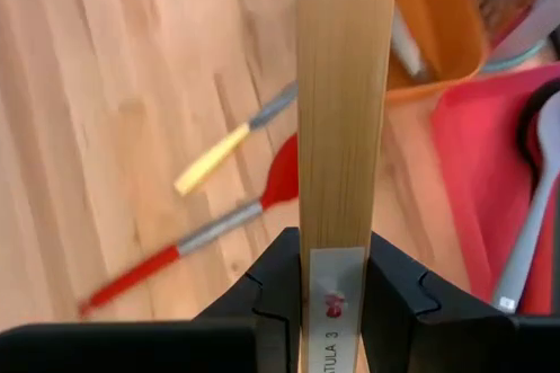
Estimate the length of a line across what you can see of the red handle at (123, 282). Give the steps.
True size ≈ 13.5 cm
Edge pixels: (79, 311), (177, 249)
Size in the image = √((177 − 79)² + (311 − 249)²) = 116 px
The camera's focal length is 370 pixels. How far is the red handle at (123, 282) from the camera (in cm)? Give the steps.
Distance from the camera = focal length × true size ÷ size in the image = 370 × 13.5 ÷ 116 = 43.1 cm
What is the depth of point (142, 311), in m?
0.414
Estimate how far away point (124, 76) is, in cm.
44.2
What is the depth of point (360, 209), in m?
0.079
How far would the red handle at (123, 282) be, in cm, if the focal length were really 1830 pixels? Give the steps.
Distance from the camera = focal length × true size ÷ size in the image = 1830 × 13.5 ÷ 116 = 213.0 cm
